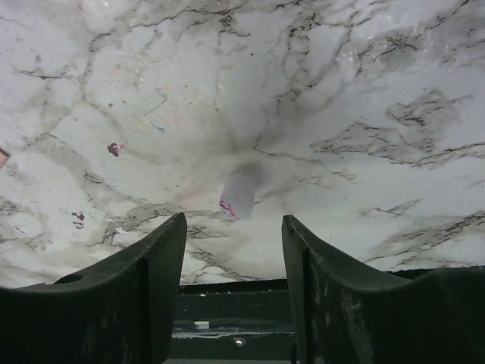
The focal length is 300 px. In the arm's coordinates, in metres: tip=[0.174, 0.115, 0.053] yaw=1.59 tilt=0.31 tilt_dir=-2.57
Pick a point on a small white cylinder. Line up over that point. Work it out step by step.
Small white cylinder: at (236, 202)
Going straight down, the gripper lands at: (246, 179)
Error right in the image ≈ -0.003 m
Error up in the image ≈ -0.008 m
Image right, in the arm's axes = (cos(yaw), sin(yaw)) = (cos(1.59), sin(1.59)) = (-0.019, 1.000)
Image up, in the arm's axes = (-sin(yaw), cos(yaw)) = (-1.000, -0.019)
Move = error right × image right + error up × image up = -0.003 × (-0.019, 1.000) + (-0.008) × (-1.000, -0.019) = (0.008, -0.003) m
Goal = tip + move = (0.174, 0.115) + (0.008, -0.003) = (0.182, 0.112) m
Length of the move = √(0.008² + (-0.003)²) = 0.009 m
Lined up before moving (within 0.02 m)? 0.009 < 0.02, so yes
